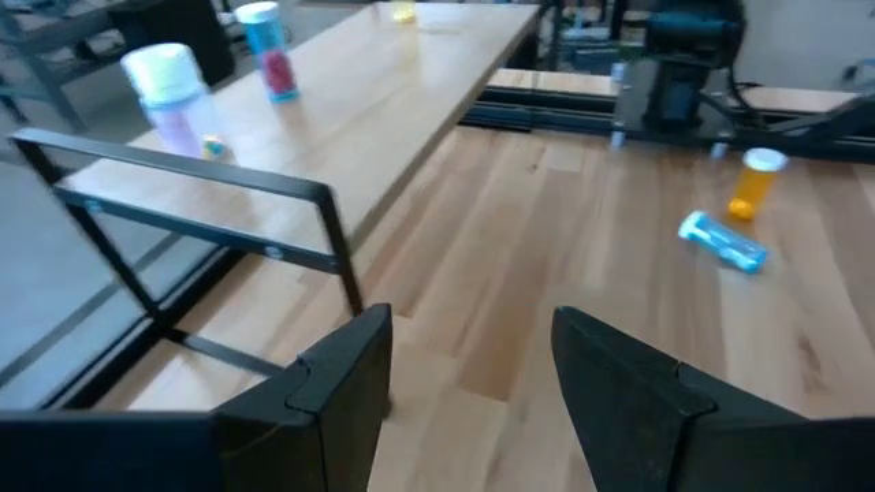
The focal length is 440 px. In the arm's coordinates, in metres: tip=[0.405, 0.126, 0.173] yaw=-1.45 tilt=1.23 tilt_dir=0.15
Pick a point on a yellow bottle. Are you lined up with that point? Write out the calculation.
Yellow bottle: at (763, 159)
Spot straight below the gripper: below the picture
Error right in the picture ≈ 0.254 m
Error up in the picture ≈ 0.260 m
Picture right, in the arm's axes = (cos(yaw), sin(yaw)) = (cos(-1.45), sin(-1.45)) = (0.121, -0.993)
Picture up, in the arm's axes = (-sin(yaw), cos(yaw)) = (0.993, 0.121)
Move = error right · picture right + error up · picture up = 0.254 · (0.121, -0.993) + 0.260 · (0.993, 0.121) = (0.289, -0.221) m
Target = tip + move = (0.405, 0.126) + (0.289, -0.221) = (0.694, -0.095) m
Distance to move = √(0.289² + (-0.221)²) = 0.364 m
Lined up (within 0.02 m)? 0.364 ≥ 0.02, so no
